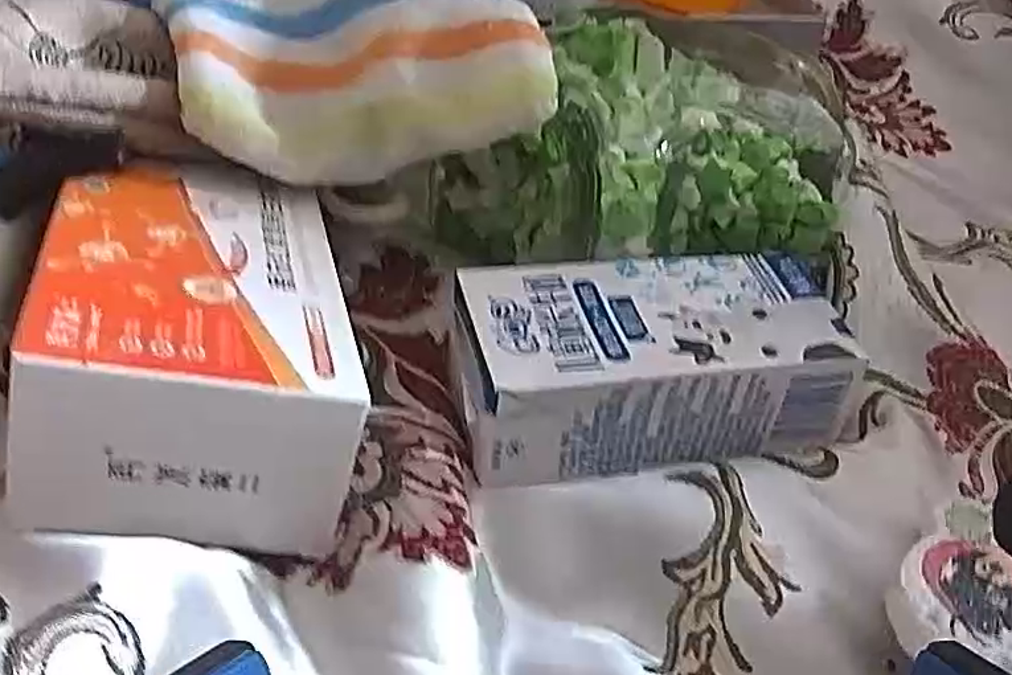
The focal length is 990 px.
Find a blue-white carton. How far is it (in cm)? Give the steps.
Pixel: (658, 361)
Endpoints: (457, 379), (860, 355)
Apparent size = sqrt((860 - 457)^2 + (379 - 355)^2) = 404 px
Real size ≈ 11.5 cm
Depth = focal length * real size / apparent size = 990 * 11.5 / 404 = 28.2 cm
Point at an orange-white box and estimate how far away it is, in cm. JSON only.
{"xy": [181, 347], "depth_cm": 19.4}
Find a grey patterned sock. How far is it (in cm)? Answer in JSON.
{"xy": [49, 57], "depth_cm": 24.4}
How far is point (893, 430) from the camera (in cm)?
29.9
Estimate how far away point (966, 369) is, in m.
0.308
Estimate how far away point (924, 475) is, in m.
0.286
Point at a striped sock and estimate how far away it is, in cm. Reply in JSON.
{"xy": [353, 64], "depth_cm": 28.1}
